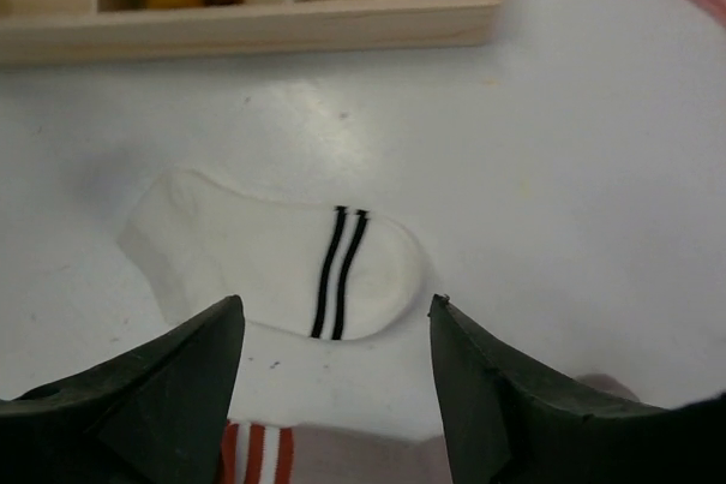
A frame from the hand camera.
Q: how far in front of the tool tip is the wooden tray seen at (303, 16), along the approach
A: about 178 mm
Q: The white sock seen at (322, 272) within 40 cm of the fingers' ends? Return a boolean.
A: true
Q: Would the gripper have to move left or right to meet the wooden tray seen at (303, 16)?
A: left
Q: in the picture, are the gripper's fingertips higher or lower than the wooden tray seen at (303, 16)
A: lower
